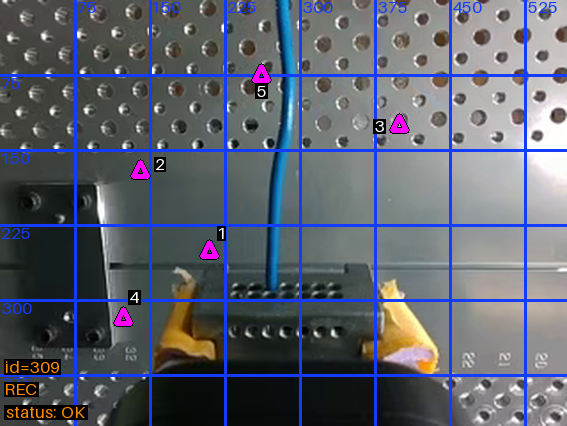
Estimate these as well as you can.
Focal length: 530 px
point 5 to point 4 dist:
16 cm
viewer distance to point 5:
29 cm
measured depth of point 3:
29 cm
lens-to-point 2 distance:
30 cm
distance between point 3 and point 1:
13 cm
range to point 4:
32 cm
